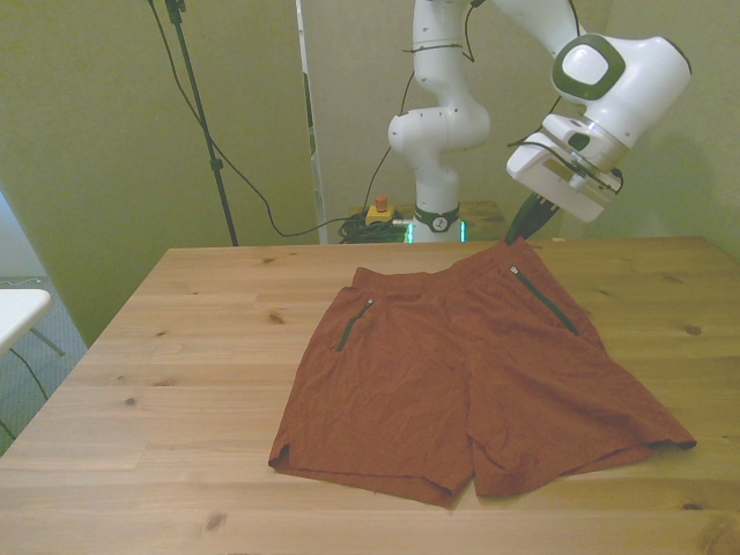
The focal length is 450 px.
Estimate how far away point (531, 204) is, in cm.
73.8
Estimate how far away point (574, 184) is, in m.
0.709
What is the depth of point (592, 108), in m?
0.663
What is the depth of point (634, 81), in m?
0.618
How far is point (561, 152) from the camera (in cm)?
65.5
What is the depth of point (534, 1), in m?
0.754
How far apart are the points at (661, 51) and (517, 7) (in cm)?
26.3
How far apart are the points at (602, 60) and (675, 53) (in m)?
0.086
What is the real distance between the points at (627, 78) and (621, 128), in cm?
6.8
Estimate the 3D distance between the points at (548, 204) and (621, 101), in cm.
17.6
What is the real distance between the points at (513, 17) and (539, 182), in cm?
32.1
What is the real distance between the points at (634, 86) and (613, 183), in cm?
15.5
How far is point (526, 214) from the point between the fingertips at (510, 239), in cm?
5.7
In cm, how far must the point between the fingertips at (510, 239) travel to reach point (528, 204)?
7.1
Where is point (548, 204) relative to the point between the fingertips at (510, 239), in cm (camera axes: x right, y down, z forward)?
4.8, -5.5, -4.6
